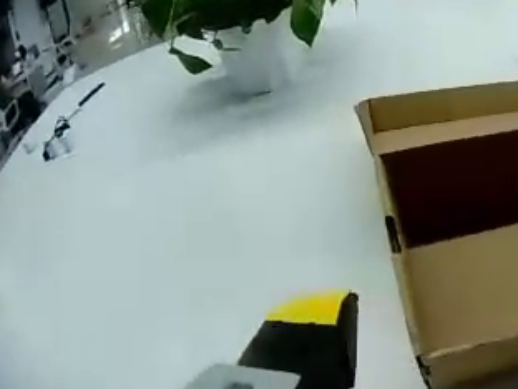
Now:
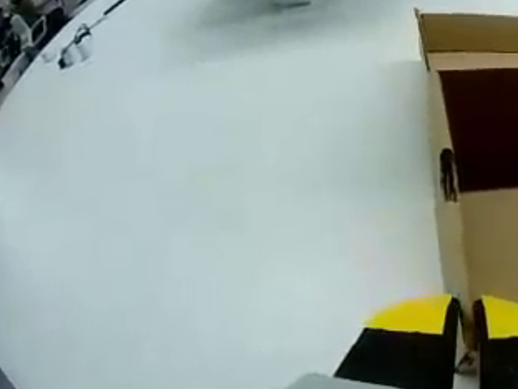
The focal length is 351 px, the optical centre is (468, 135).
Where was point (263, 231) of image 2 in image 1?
[259, 301]
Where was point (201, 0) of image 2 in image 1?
[170, 92]
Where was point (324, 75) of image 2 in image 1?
[291, 160]
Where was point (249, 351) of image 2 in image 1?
out of view
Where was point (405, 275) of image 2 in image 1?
[381, 321]
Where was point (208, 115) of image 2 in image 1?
[195, 204]
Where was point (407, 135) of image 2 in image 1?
[368, 205]
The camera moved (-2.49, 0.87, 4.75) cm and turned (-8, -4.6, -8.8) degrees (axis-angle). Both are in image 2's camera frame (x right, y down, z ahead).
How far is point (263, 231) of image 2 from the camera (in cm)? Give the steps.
Match in image 1: (259, 301)
Lens distortion: too large to triangulate
Depth by eye ≈ 21.2 cm
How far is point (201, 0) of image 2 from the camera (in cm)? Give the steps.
Match in image 1: (170, 92)
Lens distortion: too large to triangulate
Depth by eye ≈ 48.8 cm
